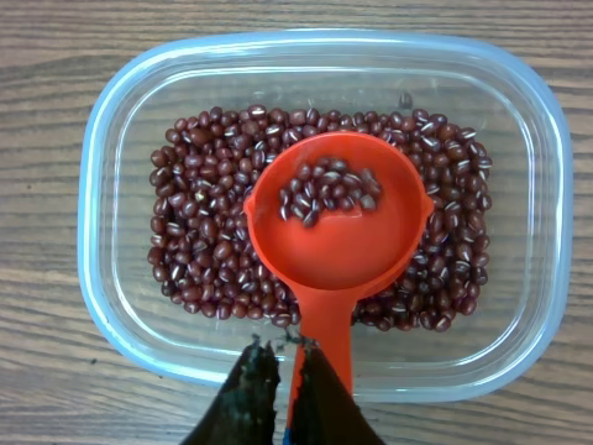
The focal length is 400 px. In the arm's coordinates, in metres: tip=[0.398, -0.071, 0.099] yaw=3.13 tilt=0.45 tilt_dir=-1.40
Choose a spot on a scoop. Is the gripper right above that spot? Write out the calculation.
Scoop: pixel (339, 260)
Going straight down, the gripper lands at: (303, 330)
Offset right in the image ≈ 0.012 m
Offset up in the image ≈ 0.021 m
Image right, in the arm's axes = (cos(yaw), sin(yaw)) = (cos(3.13), sin(3.13)) = (-1.000, 0.012)
Image up, in the arm's axes = (-sin(yaw), cos(yaw)) = (-0.012, -1.000)
Move = offset right · image right + offset up · image up = 0.012 · (-1.000, 0.012) + 0.021 · (-0.012, -1.000) = (-0.012, -0.021) m
Target = tip + move = (0.398, -0.071) + (-0.012, -0.021) = (0.386, -0.092) m
Length of the move = √((-0.012)² + (-0.021)²) = 0.024 m
Lined up (within 0.02 m)? 0.024 ≥ 0.02, so no
